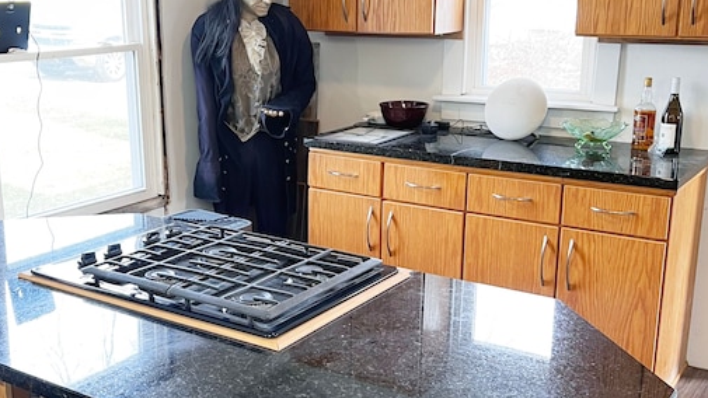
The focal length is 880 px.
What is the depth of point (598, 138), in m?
3.36
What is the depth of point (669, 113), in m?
3.34
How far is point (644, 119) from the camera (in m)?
3.40
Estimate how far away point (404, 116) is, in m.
3.99
